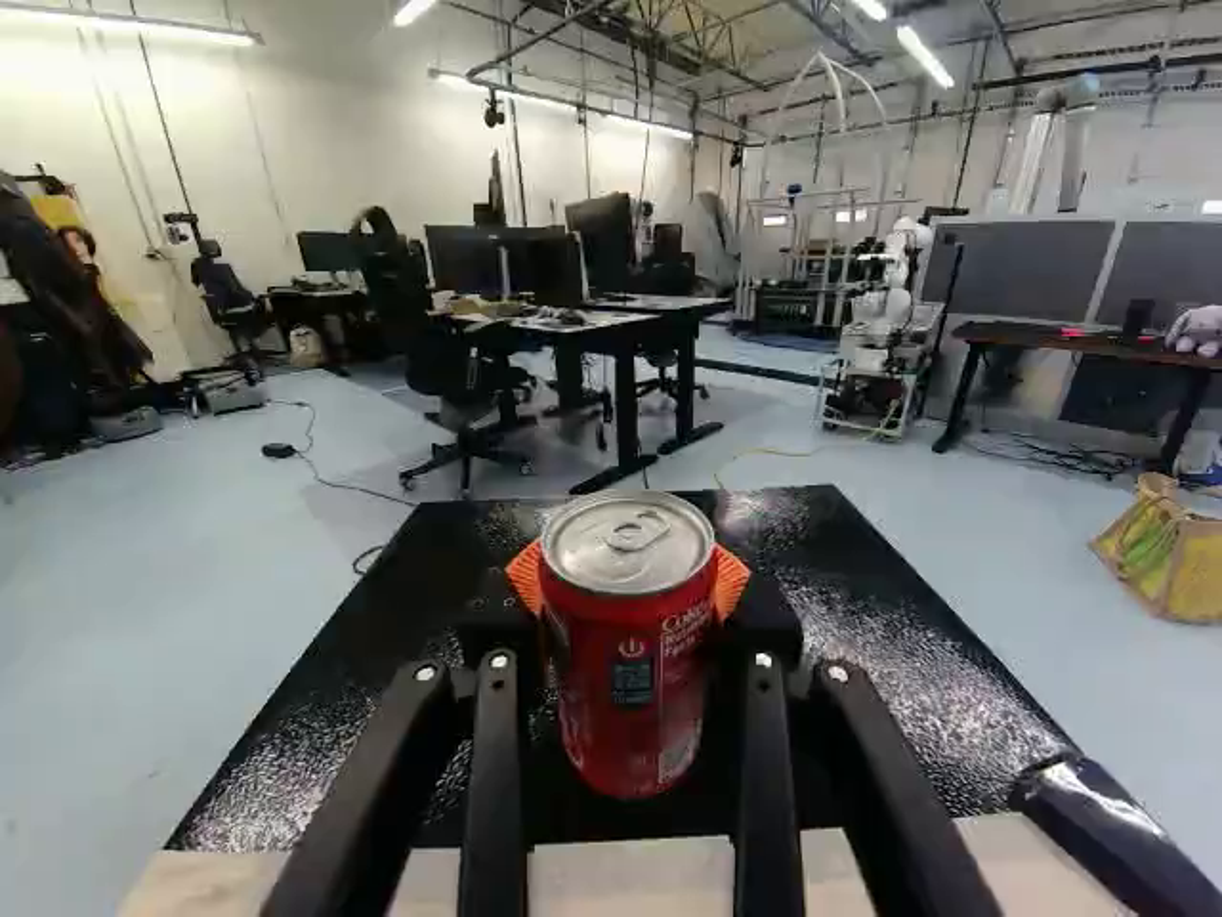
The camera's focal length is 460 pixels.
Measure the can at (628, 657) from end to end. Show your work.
True size ≈ 11.6 cm
Opposite edges: (628, 491), (628, 797)
Size in the image = 797 − 491 = 306 px
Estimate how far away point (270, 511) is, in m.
2.127
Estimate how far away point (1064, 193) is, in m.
2.731
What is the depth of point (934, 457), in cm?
253.9
